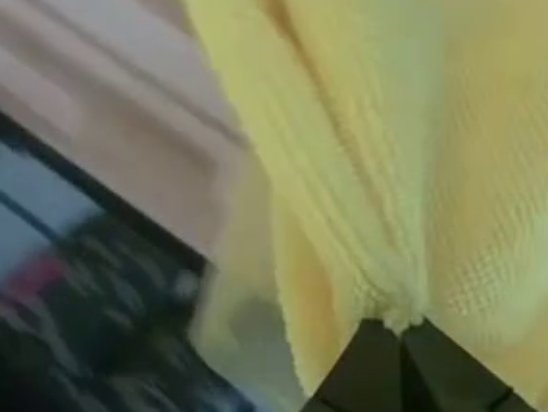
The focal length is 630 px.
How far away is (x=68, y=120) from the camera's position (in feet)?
1.37

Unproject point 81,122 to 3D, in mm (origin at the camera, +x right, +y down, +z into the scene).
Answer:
(-121, -52, 408)

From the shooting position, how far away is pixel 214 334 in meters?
0.34

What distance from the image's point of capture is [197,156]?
364 millimetres

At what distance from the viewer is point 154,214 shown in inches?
16.37

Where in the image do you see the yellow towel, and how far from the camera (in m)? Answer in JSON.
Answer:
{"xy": [408, 293], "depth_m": 0.108}

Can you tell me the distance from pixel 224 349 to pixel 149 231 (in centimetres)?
12.2

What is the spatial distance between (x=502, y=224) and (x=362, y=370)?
0.06 metres

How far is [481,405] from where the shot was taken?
69mm

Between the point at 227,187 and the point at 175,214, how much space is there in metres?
0.06

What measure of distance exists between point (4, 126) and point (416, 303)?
41.1cm

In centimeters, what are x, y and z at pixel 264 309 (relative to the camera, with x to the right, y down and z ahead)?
(-0.4, 5.4, 32.7)

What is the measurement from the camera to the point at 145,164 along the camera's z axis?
396mm

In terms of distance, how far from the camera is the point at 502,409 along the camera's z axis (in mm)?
68

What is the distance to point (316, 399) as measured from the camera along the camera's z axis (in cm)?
7.3

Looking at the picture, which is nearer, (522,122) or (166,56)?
(522,122)

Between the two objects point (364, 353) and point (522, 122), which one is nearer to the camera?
point (364, 353)

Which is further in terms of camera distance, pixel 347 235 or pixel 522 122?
pixel 522 122
